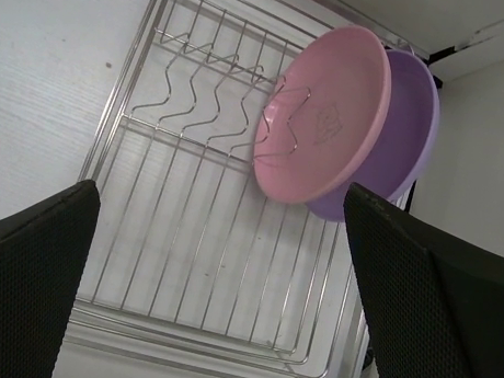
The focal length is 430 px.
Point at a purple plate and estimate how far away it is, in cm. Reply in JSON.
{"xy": [397, 159], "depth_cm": 40.7}
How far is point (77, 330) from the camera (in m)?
0.445
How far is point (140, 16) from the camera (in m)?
0.514
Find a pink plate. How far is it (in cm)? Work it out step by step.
Position in the image: (319, 128)
Endpoints: (283, 202), (365, 30)
Apparent size = √((365 - 283)² + (202 - 30)²) = 191 px
True size ≈ 18.9 cm
Distance from the camera = focal length × true size / apparent size = 430 × 18.9 / 191 = 42.5 cm
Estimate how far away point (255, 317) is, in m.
0.511
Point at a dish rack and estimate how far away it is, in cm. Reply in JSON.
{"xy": [212, 278], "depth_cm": 49.9}
